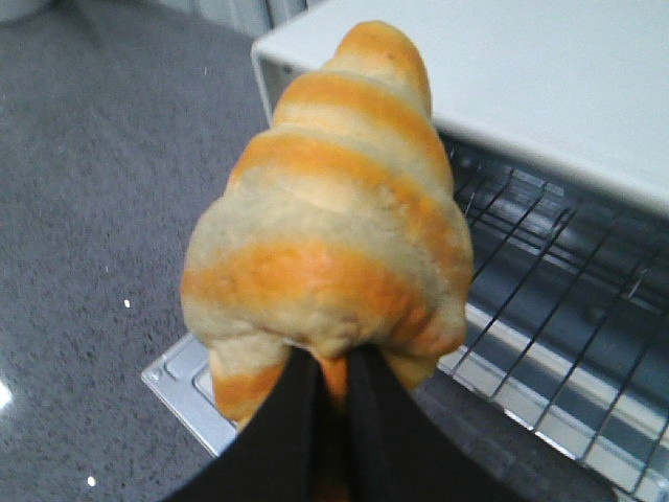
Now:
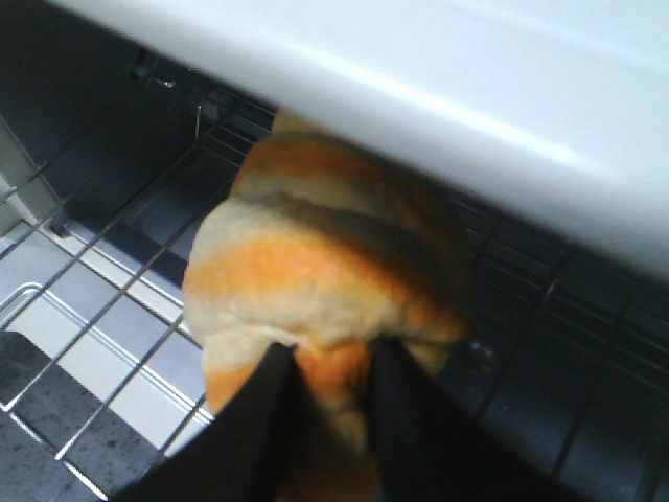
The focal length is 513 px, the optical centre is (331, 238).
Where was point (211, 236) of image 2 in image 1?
moved
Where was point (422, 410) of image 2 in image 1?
on the gripper
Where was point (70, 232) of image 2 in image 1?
hidden
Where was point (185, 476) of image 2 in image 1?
on the gripper
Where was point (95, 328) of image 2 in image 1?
hidden
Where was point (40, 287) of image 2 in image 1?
hidden
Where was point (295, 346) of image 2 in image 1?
moved
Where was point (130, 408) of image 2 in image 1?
hidden
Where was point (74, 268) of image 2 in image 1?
hidden
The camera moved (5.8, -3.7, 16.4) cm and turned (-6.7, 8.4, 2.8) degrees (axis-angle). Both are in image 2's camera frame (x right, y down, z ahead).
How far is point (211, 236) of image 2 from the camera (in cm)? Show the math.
In image 1: it moved, so can't triangulate
Depth ≈ 11.8 cm
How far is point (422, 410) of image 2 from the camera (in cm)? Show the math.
In image 1: it moves with the camera, so can't triangulate
Depth ≈ 7.9 cm
